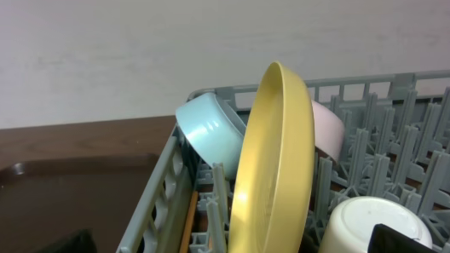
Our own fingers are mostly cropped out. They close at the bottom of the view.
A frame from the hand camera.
Is the gripper to the left of the grey rack located at 421,153 in the image?
Answer: yes
how far forward must the claw go to be level with the grey rack located at 421,153
[cm]
Answer: approx. 28.0 centimetres
Is the target, the light blue bowl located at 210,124, left or right of where the fingers are?
Answer: left
